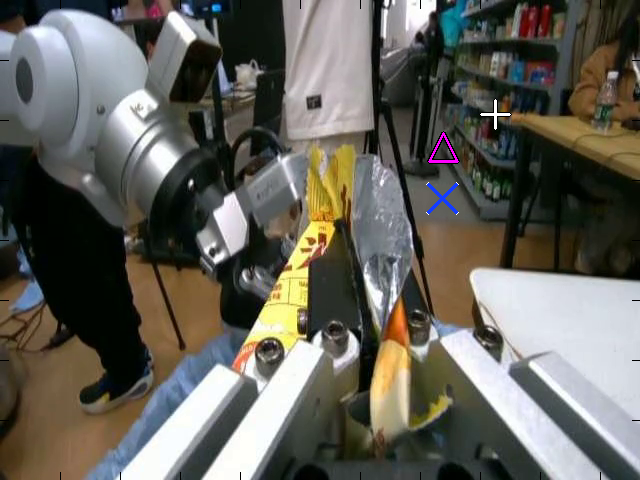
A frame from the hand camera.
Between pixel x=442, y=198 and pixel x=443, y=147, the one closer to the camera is pixel x=442, y=198.
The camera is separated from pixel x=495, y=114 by 8.7 ft.
